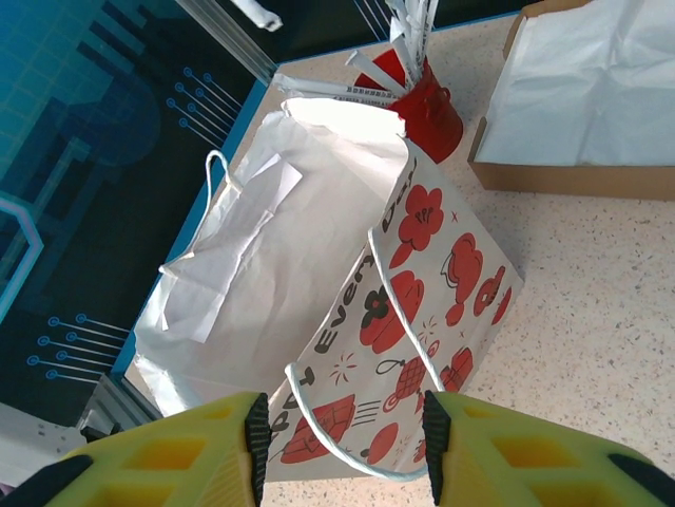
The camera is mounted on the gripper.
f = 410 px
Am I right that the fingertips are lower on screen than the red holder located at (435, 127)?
yes

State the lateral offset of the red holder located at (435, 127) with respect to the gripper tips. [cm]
right by 10.8

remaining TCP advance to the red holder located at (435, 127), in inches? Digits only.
16.8

